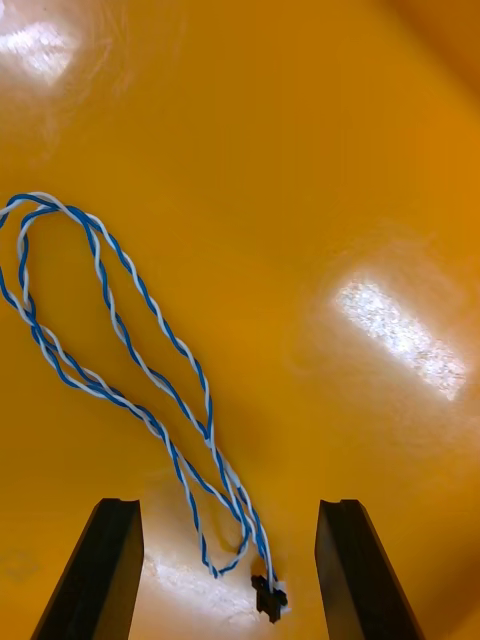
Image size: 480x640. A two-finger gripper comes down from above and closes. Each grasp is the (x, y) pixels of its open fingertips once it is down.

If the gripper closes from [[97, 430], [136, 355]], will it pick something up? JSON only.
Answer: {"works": true}

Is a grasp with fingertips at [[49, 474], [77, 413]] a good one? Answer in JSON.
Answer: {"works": false, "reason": "misses"}

